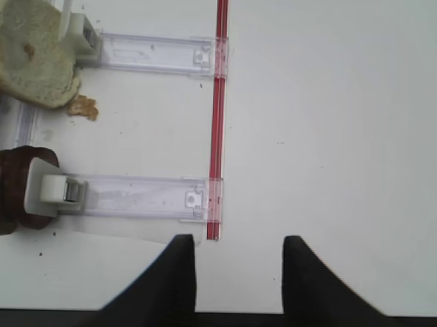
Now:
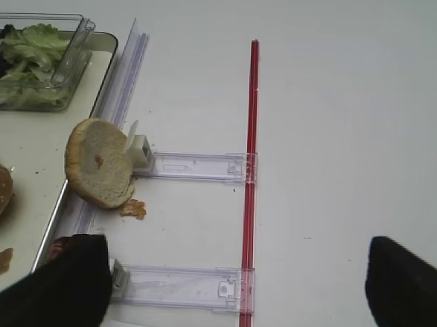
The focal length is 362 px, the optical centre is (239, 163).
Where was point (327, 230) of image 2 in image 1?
[302, 135]
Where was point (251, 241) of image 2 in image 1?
[220, 147]
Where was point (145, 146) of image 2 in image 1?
[87, 27]
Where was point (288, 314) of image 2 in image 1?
[256, 222]
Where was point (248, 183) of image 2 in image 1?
[217, 78]
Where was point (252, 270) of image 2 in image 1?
[221, 179]
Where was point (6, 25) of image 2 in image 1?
out of view
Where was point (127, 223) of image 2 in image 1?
[77, 124]
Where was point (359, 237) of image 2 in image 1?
[335, 143]
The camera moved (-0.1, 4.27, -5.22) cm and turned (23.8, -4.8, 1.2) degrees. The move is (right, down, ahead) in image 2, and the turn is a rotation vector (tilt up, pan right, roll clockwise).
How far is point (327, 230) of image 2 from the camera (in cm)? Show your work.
Match in image 1: (302, 135)
Lens distortion: small
Corrected for the turn = (302, 135) rotated by (-23.8, 4.8, -1.2) degrees = (340, 290)
Disparity in y = 290 - 230 = 60 px
Pixels from centre = 290 - 163 = 127 px
Depth = (focal length * move down - pixels from centre * move ahead) / disparity = (362 * 4.27 - 127 * (-5.22)) / 60 = (1545.74 - (-662.94)) / 60 = 2208.68 / 60 = 36.8 cm
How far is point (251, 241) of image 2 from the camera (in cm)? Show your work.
Match in image 1: (220, 147)
Lens distortion: small
Corrected for the turn = (220, 147) rotated by (-23.8, 4.8, -1.2) degrees = (252, 304)
Disparity in y = 304 - 241 = 63 px
Pixels from centre = 304 - 163 = 141 px
Depth = (focal length * move down - pixels from centre * move ahead) / disparity = (362 * 4.27 - 141 * (-5.22)) / 63 = (1545.74 - (-736.02)) / 63 = 2281.76 / 63 = 36.2 cm
